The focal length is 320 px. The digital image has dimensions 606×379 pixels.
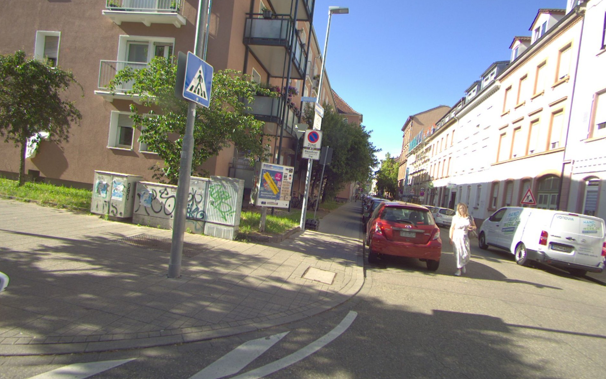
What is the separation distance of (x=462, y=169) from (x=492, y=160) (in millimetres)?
7514

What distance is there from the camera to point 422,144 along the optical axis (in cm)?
5055

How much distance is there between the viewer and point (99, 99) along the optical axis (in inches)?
486

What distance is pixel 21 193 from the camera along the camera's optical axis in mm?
9512

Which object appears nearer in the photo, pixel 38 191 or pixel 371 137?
pixel 38 191

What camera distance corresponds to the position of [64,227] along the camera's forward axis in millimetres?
6713

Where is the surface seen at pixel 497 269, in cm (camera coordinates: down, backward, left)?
(214, -868, -538)

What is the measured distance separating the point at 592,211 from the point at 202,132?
16373 mm

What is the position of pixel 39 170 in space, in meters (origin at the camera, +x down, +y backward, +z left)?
(-0.74, -12.81, 10.57)

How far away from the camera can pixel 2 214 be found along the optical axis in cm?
708

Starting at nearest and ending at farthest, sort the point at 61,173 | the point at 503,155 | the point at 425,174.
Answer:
1. the point at 61,173
2. the point at 503,155
3. the point at 425,174

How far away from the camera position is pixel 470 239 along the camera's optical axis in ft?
24.0

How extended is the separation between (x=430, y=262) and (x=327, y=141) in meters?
12.7

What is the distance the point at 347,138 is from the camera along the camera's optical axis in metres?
20.4

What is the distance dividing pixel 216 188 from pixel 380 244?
4.05 meters

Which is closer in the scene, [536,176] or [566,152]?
[566,152]

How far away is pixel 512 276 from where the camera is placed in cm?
804

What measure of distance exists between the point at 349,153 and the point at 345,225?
20.1 ft

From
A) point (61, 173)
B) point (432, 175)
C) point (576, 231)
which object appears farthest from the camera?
point (432, 175)

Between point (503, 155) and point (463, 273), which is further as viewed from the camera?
point (503, 155)

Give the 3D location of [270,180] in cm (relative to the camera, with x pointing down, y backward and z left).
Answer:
(-21, -766, 79)

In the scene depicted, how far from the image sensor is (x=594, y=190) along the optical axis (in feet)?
44.6

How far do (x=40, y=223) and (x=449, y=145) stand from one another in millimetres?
39792
